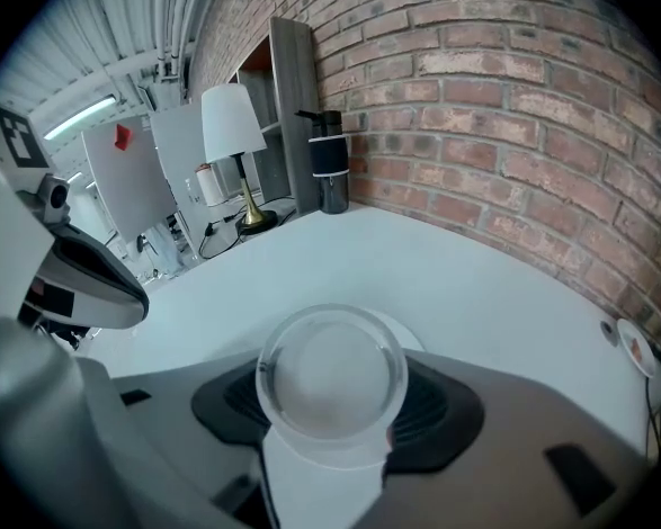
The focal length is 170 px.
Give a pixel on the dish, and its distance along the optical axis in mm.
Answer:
(402, 325), 168 mm

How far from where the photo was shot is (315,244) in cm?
32.9

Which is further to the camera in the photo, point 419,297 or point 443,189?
point 443,189

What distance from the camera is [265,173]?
0.61 meters

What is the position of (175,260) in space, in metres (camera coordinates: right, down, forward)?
(-1.556, -0.043, 1.372)

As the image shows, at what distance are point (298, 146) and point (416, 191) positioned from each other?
1.097 feet

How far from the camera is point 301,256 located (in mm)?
305

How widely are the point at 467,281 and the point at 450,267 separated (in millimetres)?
38

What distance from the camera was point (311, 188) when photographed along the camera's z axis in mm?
512

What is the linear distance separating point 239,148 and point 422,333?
0.47 meters

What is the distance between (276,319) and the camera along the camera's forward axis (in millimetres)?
202

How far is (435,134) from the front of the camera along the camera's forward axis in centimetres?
25.5

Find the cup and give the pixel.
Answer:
(331,374)

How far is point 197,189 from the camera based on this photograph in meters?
0.80

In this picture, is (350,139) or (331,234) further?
(350,139)

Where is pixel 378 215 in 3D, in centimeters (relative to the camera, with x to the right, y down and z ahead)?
(12.3, -12.5, 41.5)

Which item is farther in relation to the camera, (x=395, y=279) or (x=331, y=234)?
(x=331, y=234)

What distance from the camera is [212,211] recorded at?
72.3cm

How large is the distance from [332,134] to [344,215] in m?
0.20
